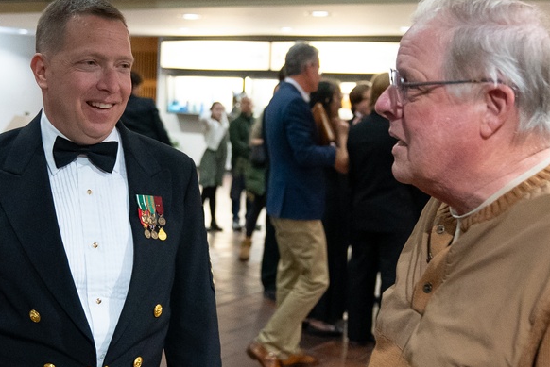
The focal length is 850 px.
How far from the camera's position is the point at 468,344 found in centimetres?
112

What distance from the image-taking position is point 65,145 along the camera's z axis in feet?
5.68

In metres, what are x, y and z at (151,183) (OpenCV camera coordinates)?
(-0.26, 0.00, 1.82)

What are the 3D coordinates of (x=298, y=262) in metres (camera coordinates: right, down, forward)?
(0.13, 0.46, 4.90)

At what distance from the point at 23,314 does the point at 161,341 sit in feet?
1.02

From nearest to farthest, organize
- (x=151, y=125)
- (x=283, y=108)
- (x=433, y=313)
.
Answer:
1. (x=433, y=313)
2. (x=283, y=108)
3. (x=151, y=125)

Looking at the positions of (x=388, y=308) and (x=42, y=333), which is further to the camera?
(x=42, y=333)

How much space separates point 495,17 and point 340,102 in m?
4.31

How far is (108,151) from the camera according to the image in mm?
1765

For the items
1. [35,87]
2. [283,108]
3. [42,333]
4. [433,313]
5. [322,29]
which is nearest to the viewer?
[433,313]

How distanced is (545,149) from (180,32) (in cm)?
1546

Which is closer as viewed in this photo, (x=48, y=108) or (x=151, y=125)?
(x=48, y=108)

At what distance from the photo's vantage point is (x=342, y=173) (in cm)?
575

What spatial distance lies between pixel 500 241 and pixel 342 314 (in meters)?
5.09

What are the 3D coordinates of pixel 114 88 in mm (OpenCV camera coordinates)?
(-319, -189, 1711)

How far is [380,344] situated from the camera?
132 cm

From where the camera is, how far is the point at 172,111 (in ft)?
58.7

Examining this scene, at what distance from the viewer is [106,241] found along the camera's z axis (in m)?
1.72

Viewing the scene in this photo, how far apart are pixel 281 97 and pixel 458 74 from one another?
386 centimetres

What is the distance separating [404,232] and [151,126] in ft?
6.86

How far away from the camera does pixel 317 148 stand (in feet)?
16.3

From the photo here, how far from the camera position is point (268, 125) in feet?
16.8

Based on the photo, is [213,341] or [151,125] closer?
[213,341]
